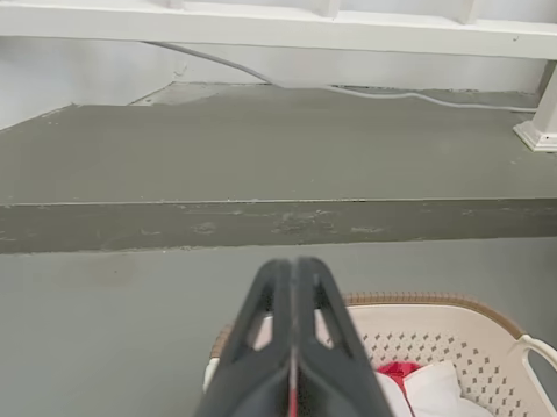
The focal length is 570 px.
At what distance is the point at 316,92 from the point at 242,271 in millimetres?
400

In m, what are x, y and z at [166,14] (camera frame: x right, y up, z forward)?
(-0.133, 0.231, 0.688)

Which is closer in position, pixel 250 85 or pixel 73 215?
pixel 73 215

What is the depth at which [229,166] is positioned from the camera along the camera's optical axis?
0.775 meters

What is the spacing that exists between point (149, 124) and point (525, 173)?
55.8 centimetres

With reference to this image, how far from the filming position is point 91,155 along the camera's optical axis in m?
0.758

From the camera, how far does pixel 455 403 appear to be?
21.35 inches

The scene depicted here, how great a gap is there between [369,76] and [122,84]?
1.413 feet

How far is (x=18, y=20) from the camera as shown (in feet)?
2.165

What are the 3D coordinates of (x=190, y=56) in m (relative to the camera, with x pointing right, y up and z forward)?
(-0.152, 0.262, 0.991)

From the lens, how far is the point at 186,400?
56.6cm

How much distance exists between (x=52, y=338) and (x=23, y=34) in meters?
0.356

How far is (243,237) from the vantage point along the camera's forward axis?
74.4 cm

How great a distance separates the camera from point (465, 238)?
81.4 centimetres

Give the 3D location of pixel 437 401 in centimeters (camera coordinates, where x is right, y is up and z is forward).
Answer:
(15.3, -18.5, 53.5)

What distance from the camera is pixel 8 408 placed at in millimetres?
537

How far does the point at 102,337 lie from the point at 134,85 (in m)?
0.490

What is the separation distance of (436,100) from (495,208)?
0.260 m

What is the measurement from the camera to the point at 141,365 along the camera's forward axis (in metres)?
0.592
